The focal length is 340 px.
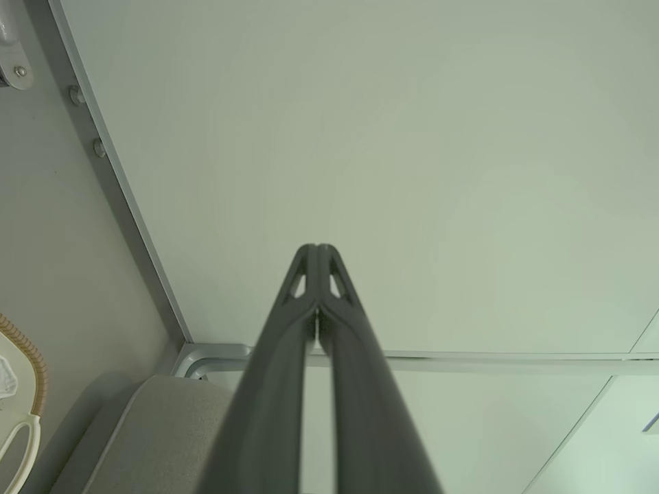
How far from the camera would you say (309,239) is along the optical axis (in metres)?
0.667

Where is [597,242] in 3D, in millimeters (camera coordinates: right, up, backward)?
(482, 8, -619)

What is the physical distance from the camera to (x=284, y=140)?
0.559 meters

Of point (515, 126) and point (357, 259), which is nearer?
point (515, 126)

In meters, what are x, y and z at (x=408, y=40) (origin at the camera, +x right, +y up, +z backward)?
(0.111, 0.289, -0.463)

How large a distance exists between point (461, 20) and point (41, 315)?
77.2 cm

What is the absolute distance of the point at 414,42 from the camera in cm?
46.3

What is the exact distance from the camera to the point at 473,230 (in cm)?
62.9

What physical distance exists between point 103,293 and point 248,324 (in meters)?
0.325

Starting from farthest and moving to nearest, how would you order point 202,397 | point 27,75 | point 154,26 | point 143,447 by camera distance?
point 202,397 > point 143,447 > point 154,26 > point 27,75

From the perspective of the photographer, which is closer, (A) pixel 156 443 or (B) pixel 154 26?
(B) pixel 154 26

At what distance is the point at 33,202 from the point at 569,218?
896 millimetres

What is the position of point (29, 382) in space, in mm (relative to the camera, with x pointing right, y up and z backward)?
(-354, -161, -364)

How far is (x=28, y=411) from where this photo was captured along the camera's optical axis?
0.366m

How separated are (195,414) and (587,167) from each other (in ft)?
2.582

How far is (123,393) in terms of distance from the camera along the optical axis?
710 millimetres

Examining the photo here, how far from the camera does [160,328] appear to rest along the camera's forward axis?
85.4 cm

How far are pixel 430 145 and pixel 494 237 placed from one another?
0.222m

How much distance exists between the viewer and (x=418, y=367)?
0.871 meters

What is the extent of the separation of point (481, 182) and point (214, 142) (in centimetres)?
45.9

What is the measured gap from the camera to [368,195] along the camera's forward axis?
0.609 metres

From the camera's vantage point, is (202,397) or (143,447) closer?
(143,447)

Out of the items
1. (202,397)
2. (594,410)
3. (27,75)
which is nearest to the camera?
(27,75)
